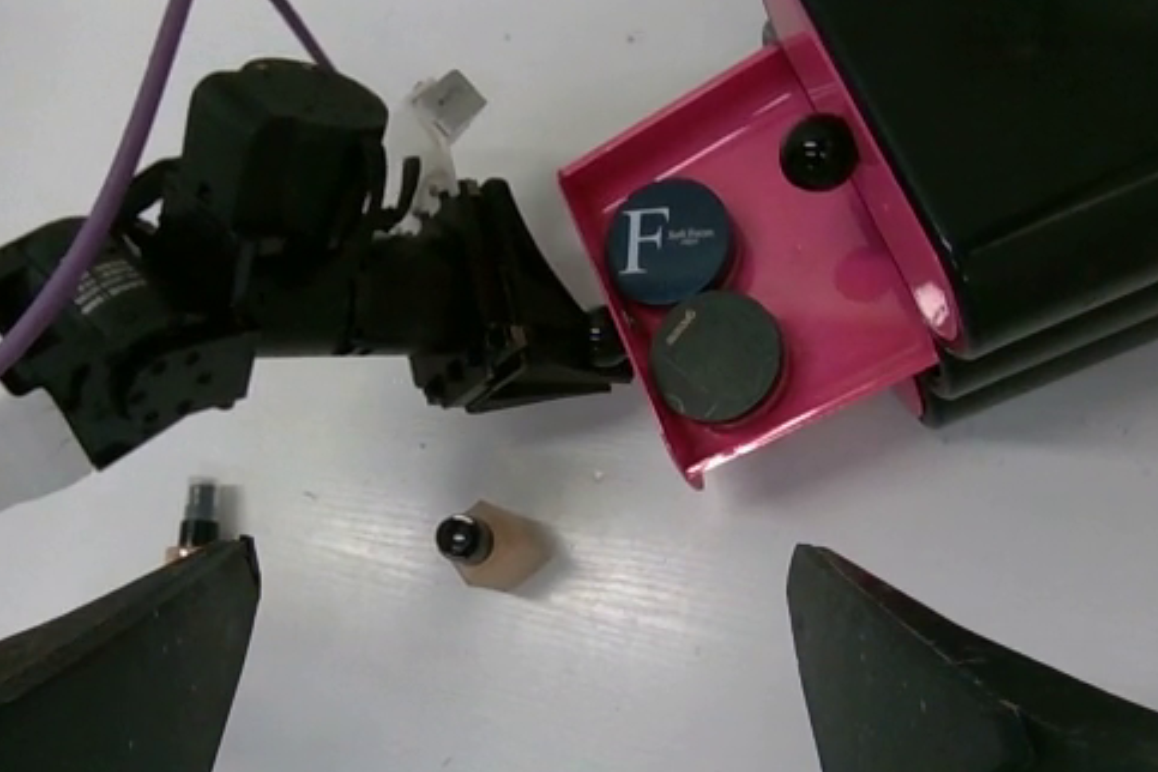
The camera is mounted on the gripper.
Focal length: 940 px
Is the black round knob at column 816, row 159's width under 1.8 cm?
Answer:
No.
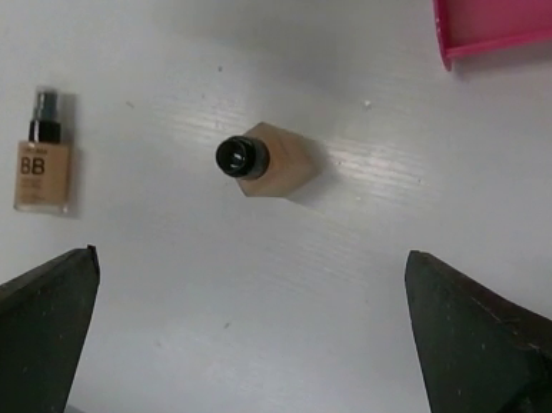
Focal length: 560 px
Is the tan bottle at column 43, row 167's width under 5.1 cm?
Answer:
Yes.
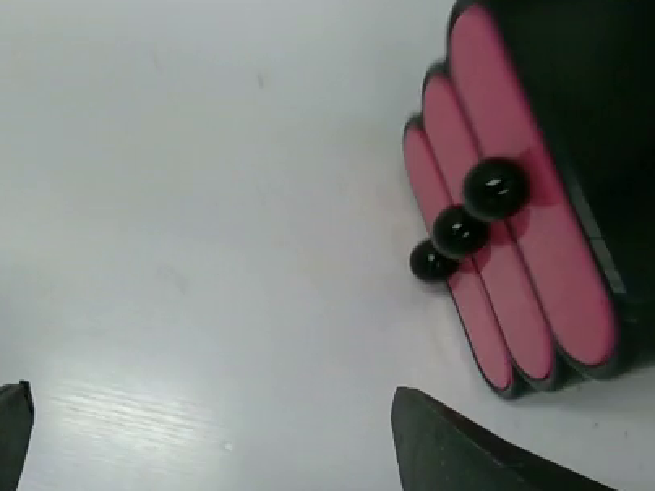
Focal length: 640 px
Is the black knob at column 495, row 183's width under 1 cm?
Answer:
No.
